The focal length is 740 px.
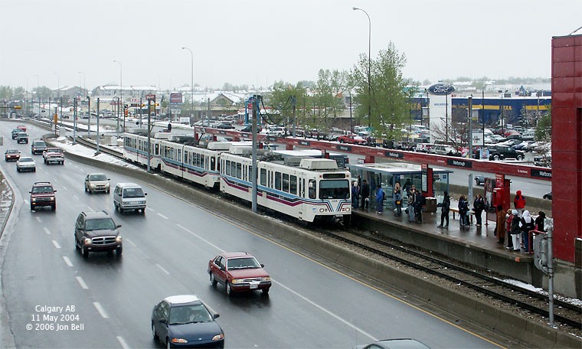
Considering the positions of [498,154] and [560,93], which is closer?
[560,93]

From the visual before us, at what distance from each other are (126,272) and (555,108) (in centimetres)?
1513

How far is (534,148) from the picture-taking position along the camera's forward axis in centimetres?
7519

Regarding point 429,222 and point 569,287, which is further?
point 429,222

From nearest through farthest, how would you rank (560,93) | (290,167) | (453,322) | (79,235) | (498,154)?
(453,322), (560,93), (79,235), (290,167), (498,154)

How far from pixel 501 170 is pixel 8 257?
19.3 metres

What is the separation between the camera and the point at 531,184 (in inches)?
2179

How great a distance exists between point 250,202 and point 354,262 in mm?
17881

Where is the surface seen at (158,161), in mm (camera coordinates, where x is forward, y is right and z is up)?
(61250, -10904, 1043)

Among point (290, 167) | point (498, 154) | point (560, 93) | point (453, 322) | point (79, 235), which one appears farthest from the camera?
point (498, 154)

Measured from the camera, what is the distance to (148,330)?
60.8 ft

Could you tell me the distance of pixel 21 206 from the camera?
4344cm

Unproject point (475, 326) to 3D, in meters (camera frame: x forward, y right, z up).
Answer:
(19.17, 4.76, -3.93)

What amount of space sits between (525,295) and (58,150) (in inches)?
2306

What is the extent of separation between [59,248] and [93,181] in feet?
63.9

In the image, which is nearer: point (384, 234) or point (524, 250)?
point (524, 250)

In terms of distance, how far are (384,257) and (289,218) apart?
387 inches

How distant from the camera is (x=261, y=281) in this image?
2195 centimetres

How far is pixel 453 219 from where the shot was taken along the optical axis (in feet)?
112

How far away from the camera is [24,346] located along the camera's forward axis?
57.5 feet

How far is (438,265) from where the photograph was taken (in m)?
27.3

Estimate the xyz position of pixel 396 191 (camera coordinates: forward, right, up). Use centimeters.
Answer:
(3444, 489, -80)

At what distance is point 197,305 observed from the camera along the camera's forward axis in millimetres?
17297
